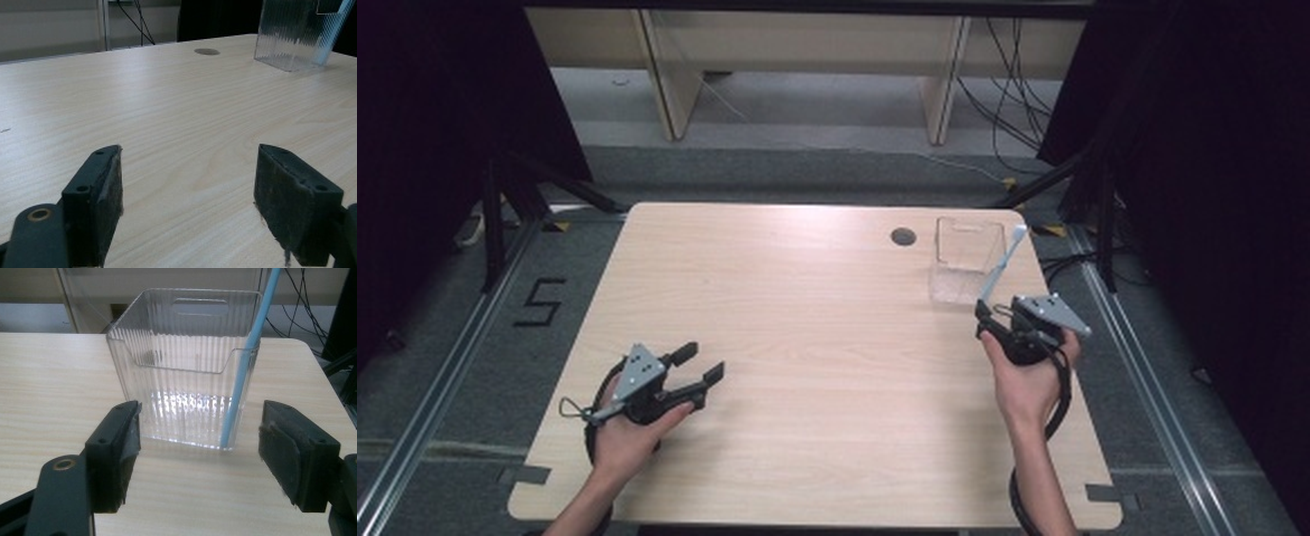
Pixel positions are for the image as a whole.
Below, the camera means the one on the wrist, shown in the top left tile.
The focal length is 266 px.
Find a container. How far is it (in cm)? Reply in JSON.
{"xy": [290, 35], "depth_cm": 39.3}
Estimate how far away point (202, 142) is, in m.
0.239
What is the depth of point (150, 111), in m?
0.283
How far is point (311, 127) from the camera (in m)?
0.272
